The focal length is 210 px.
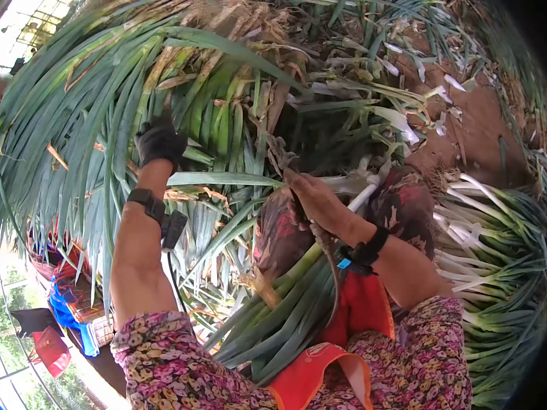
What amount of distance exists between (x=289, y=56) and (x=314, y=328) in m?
0.70

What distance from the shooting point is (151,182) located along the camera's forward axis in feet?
0.96

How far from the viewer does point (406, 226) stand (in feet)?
0.91

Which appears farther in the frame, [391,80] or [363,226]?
[391,80]

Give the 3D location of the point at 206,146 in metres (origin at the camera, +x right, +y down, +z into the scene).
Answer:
(-0.161, -0.142, 0.478)

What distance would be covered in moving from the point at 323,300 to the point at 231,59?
597 millimetres

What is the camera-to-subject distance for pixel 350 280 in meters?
0.38

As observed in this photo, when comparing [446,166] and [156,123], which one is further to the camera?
[446,166]

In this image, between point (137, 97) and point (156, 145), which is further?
point (137, 97)

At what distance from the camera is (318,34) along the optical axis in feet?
2.40

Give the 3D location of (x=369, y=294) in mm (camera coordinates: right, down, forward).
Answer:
(176, 157, 323)

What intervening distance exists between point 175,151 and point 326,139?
55.3cm

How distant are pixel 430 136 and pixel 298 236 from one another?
0.69 metres

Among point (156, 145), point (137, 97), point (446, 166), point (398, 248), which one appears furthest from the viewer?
point (446, 166)

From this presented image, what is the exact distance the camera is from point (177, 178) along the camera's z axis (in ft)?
1.47

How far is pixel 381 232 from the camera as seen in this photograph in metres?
0.27

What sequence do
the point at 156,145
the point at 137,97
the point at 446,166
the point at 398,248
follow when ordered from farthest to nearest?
1. the point at 446,166
2. the point at 137,97
3. the point at 156,145
4. the point at 398,248

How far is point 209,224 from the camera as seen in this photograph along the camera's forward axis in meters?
0.53

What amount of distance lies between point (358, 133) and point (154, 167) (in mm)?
621

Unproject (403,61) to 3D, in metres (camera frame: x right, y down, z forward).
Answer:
(0.605, -0.636, 0.639)

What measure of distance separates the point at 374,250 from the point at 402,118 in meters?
0.60

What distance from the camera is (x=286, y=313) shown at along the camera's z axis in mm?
320

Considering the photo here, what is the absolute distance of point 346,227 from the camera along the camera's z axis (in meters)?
0.27
